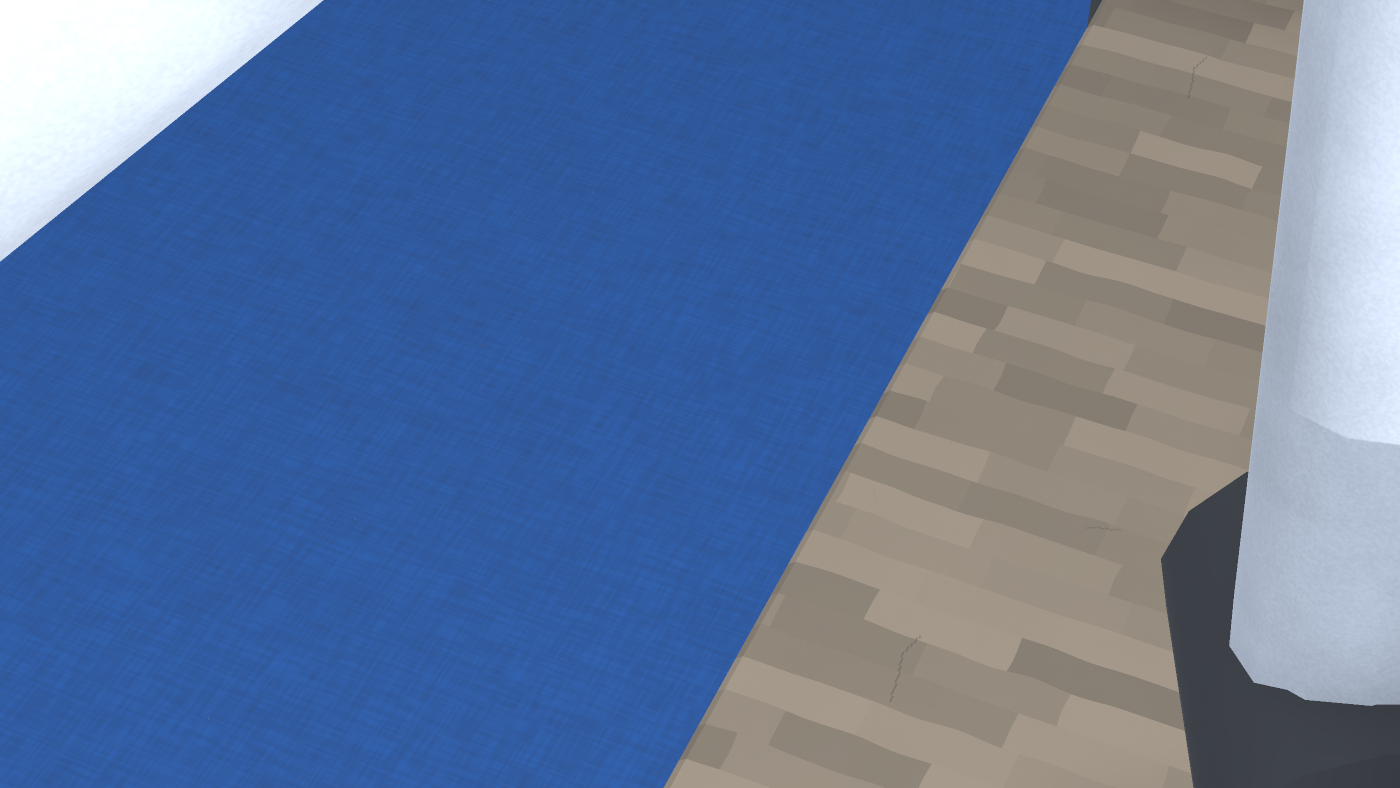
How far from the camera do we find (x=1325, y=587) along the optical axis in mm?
421

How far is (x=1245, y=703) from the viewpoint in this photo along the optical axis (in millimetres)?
453

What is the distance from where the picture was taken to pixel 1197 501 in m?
0.668

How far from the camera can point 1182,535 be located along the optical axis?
49.2 centimetres

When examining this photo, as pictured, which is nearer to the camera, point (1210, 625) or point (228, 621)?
point (1210, 625)

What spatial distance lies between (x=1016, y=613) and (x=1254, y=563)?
204 millimetres

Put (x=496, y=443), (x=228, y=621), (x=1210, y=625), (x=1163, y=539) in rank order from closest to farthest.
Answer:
(x=1210, y=625) < (x=1163, y=539) < (x=228, y=621) < (x=496, y=443)

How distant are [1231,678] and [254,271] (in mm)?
1699

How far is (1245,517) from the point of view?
0.438 metres

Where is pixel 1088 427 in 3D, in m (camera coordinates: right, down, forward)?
(0.105, 0.009, 0.686)

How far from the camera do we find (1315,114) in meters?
0.366

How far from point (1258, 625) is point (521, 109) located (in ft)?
6.028

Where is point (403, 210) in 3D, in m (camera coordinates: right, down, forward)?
(-0.251, -0.155, 2.142)

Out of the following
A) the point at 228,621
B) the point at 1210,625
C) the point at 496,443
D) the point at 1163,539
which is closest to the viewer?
the point at 1210,625

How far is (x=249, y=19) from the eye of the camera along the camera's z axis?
0.250 meters

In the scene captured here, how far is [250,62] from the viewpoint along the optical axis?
228.1cm

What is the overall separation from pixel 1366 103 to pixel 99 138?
0.185 metres

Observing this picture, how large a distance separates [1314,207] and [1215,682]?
119mm

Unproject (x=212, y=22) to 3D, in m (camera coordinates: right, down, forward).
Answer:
(-0.048, -0.036, 0.247)

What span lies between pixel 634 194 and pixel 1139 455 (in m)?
1.503

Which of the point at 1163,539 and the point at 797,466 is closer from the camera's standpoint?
the point at 1163,539

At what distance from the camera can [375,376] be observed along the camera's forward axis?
2.001 metres

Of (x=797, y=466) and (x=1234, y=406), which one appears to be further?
(x=797, y=466)
